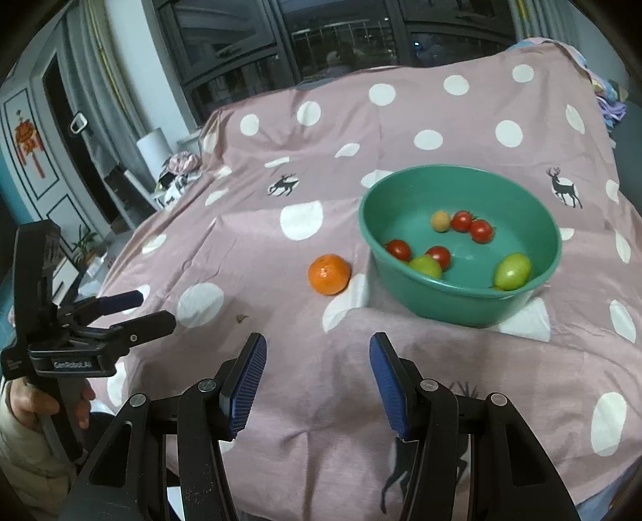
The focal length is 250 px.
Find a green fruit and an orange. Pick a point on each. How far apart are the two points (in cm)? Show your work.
Green fruit: pixel (426, 265), depth: about 21.5 cm
Orange: pixel (328, 273), depth: about 24.5 cm
Gap across the image: about 9.1 cm
Depth gap = 24.5 - 21.5 = 3.0 cm
Straight-line distance = sqrt(gap across the image^2 + depth gap^2) = sqrt(9.1^2 + 3.0^2) = 9.6 cm
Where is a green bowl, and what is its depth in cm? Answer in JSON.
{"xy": [397, 206], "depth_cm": 28.8}
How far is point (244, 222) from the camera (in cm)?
39.4
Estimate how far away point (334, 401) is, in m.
0.155
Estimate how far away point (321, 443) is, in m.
0.149
